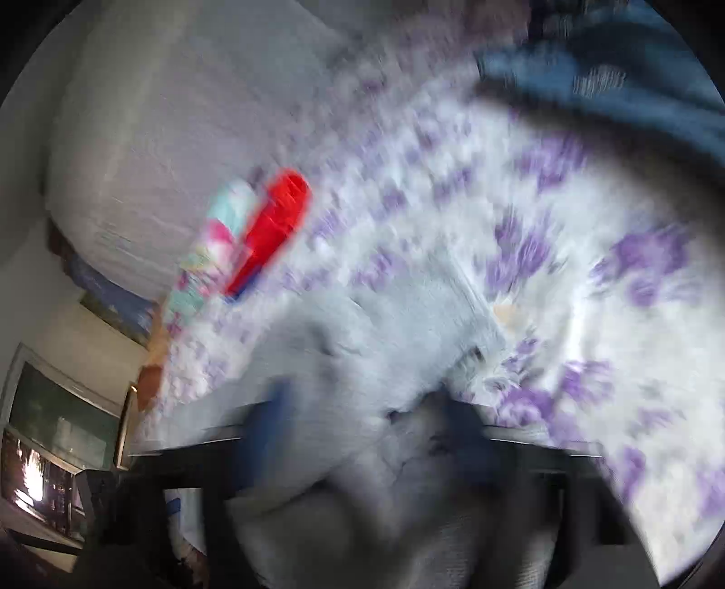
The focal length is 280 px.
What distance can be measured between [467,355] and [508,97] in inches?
10.23

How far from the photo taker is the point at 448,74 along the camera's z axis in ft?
1.051

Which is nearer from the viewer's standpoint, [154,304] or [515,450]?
[515,450]

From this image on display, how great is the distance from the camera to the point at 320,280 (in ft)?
0.895

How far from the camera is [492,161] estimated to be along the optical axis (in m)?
0.173

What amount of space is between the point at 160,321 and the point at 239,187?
632 millimetres

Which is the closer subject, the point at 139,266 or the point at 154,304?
the point at 139,266

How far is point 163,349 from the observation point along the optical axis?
0.839 metres

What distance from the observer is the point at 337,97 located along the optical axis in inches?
21.08

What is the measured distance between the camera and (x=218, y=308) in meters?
0.538

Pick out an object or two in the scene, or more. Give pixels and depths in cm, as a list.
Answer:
- pink-and-teal patterned cloth (213, 245): 65.4 cm

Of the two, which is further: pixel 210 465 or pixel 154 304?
pixel 154 304

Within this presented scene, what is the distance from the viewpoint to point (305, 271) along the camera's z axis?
0.307 m

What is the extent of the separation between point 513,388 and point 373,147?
370mm

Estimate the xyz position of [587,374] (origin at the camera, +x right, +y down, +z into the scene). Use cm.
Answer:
(8.8, 2.6, 8.1)

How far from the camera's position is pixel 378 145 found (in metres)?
0.346

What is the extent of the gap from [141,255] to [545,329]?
4.639 ft

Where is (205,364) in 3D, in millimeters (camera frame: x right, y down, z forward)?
(-297, 107, 458)
